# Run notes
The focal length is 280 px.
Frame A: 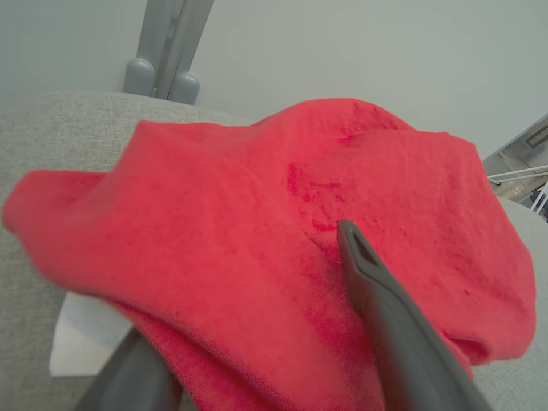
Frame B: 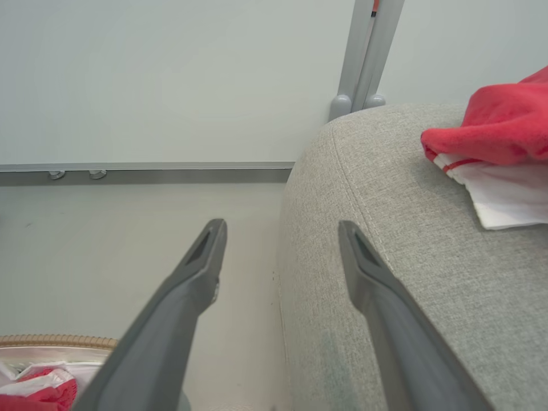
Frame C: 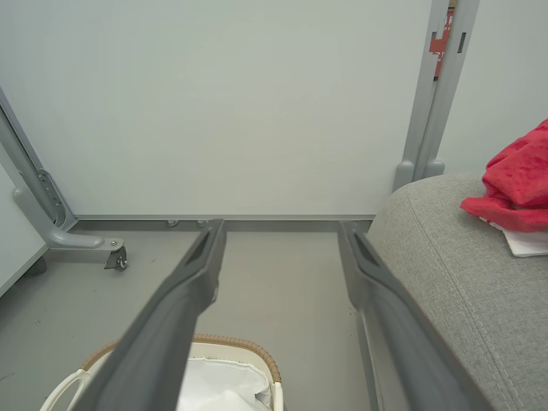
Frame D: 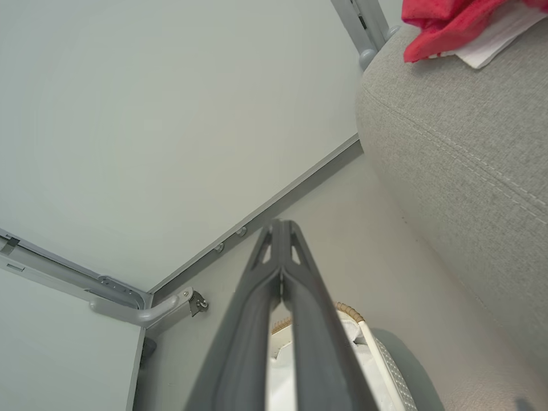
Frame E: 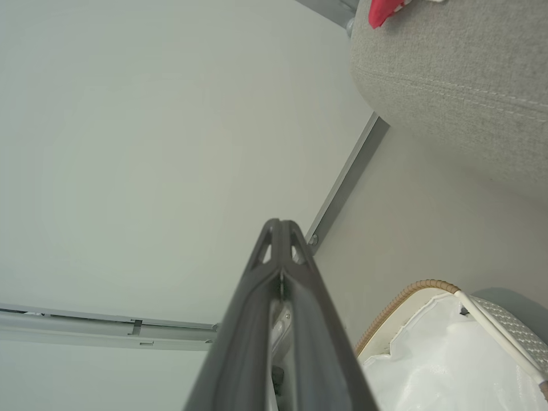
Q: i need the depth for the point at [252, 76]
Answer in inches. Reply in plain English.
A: The estimated depth of the point at [252, 76] from the camera is 24.7 in.
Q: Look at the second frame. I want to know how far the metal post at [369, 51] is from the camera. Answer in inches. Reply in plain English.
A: The distance between the lens and the metal post at [369, 51] is 20.6 in.
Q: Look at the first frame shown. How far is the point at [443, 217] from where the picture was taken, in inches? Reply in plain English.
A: The point at [443, 217] has a depth from the camera of 5.7 in.
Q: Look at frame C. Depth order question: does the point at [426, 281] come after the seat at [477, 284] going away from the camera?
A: Yep.
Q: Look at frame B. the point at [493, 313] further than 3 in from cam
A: Yep.
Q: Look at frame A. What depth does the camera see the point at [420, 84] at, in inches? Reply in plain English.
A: The depth of the point at [420, 84] is 23.9 in.
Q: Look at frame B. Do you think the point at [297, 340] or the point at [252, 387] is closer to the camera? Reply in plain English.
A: Depth-wise, of the point at [297, 340] and the point at [252, 387], the nearer is the point at [297, 340].
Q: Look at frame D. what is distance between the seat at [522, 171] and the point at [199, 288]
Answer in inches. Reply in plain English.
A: The Euclidean distance from the seat at [522, 171] to the point at [199, 288] measures 37.0 in.
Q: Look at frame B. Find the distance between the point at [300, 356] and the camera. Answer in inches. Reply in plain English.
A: The point at [300, 356] lies at roughly 8.6 in from the camera.
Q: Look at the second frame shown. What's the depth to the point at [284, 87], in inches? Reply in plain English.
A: The point at [284, 87] has a depth from the camera of 21.9 in.
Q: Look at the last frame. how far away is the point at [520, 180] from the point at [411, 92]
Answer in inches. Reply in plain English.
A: From the point at [411, 92] to the point at [520, 180] it is 4.7 in.
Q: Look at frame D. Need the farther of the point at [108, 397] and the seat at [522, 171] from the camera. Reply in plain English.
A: From the camera's viewpoint, the farther of the point at [108, 397] and the seat at [522, 171] is the point at [108, 397].
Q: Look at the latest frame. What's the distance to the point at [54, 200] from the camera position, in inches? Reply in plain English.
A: The point at [54, 200] is at a depth of 26.1 in.
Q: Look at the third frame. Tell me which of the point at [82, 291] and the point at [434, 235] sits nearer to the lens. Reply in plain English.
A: Weighing the point at [82, 291] against the point at [434, 235] for camera distance, the nearer is the point at [434, 235].
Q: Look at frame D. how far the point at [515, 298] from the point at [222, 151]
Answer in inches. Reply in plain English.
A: Measured point to point, the point at [515, 298] and the point at [222, 151] are 25.6 in apart.
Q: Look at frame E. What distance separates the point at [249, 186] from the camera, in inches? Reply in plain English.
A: The distance between the lens and the point at [249, 186] is 29.3 in.
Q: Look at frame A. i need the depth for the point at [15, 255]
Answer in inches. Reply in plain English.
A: The z-distance from the camera to the point at [15, 255] is 4.3 in.
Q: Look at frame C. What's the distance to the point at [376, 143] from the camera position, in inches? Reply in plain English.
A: In camera coordinates, the point at [376, 143] has a depth of 26.5 in.
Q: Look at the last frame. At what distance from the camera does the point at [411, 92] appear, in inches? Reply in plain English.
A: The z-distance from the camera to the point at [411, 92] is 10.3 in.
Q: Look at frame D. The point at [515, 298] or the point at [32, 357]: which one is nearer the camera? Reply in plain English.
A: Looking at the point at [515, 298] and the point at [32, 357], the camera sits closer to the point at [515, 298].
